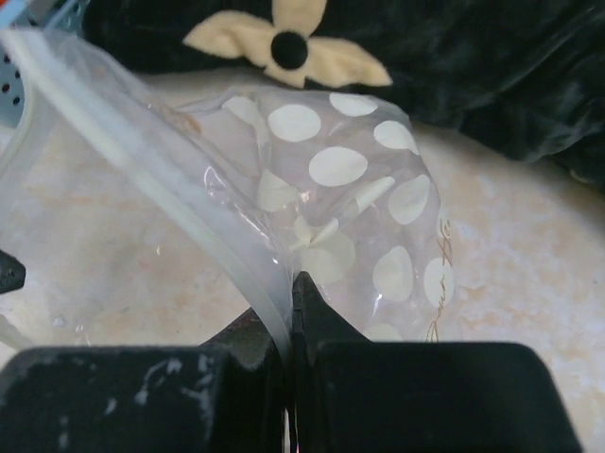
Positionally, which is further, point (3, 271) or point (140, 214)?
point (140, 214)

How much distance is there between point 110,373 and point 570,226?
43.4 cm

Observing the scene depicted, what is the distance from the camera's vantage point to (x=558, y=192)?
373mm

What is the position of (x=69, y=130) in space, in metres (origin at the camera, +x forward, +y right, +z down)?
(0.301, -0.191, -0.081)

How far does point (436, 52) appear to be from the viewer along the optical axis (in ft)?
0.888

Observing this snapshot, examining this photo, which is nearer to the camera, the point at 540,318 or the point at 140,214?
the point at 140,214

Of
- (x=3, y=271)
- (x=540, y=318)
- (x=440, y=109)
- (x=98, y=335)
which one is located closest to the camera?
(x=3, y=271)

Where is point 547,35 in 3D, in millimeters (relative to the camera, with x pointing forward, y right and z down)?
(245, 164, -130)

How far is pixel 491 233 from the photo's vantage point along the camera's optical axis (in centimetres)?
34.4

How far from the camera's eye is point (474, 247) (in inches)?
13.23

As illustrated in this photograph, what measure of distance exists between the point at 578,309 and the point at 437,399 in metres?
0.389

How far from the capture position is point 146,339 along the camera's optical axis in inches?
10.41

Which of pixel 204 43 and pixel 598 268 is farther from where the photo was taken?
pixel 598 268

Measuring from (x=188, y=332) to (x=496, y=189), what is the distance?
1.020ft

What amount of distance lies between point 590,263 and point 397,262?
0.252m

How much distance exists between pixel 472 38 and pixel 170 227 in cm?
26.2

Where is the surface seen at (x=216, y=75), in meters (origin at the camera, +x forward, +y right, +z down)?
(0.342, -0.079, -0.143)

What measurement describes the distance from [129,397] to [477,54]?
1.007ft

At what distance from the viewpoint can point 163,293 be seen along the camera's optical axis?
0.276 m

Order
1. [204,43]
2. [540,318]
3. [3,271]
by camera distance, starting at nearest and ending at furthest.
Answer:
[3,271] → [204,43] → [540,318]

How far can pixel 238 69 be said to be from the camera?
1.144ft

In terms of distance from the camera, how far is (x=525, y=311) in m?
0.326

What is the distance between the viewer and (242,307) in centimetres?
28.4
